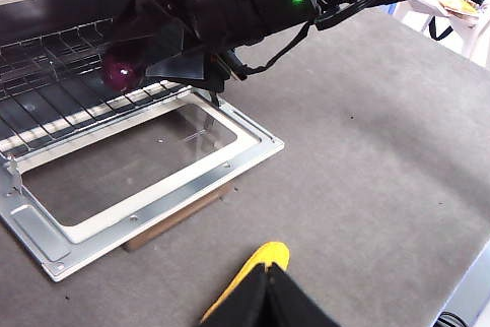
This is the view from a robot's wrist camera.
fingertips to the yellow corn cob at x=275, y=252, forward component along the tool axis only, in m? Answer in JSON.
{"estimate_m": 0.290}
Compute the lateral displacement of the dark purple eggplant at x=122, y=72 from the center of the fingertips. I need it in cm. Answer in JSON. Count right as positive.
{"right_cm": -15.3}
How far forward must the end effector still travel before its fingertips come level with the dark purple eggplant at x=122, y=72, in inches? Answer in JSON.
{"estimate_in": 15.5}
